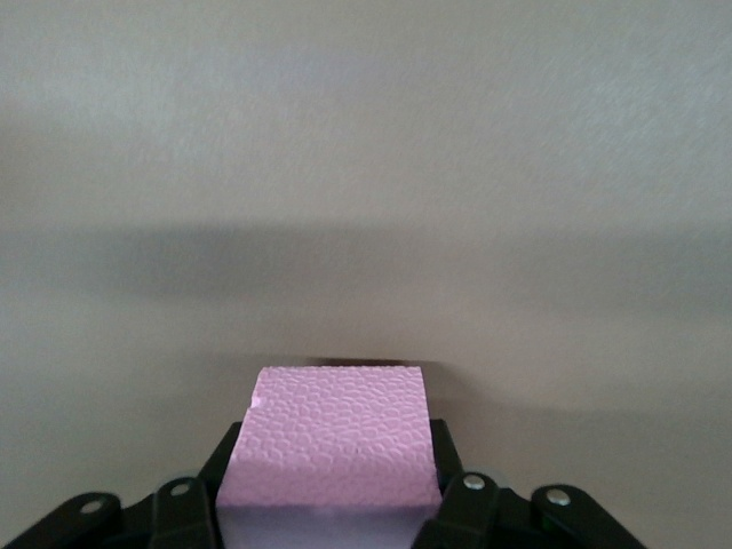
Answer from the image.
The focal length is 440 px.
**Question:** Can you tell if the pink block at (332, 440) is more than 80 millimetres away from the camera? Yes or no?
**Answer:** yes

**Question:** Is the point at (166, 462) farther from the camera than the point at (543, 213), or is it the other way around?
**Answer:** the point at (166, 462)

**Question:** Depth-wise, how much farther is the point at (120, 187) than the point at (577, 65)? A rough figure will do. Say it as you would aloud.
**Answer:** thirty millimetres

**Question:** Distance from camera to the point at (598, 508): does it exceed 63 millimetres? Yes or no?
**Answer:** yes

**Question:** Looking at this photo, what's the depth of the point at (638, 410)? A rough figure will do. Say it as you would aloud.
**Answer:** one hundred sixty-seven millimetres

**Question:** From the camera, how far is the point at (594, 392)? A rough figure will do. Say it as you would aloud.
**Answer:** one hundred sixty-eight millimetres

